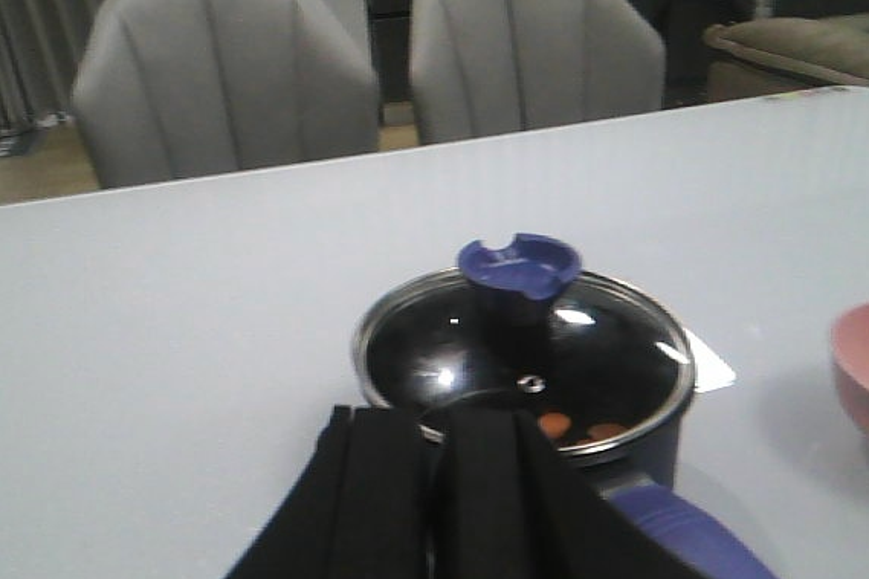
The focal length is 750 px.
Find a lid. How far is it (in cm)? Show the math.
Location: (419, 358)
Opposite edges: (354, 357), (693, 365)
Size in the image = √((693 - 354)² + (365 - 357)²) = 339 px
Physical size ≈ 16.6 cm
Distance from the camera = focal length × physical size / size in the image = 750 × 16.6 / 339 = 36.7 cm
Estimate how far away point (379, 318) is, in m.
0.418
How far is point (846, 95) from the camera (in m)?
1.050
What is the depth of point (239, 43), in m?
1.282
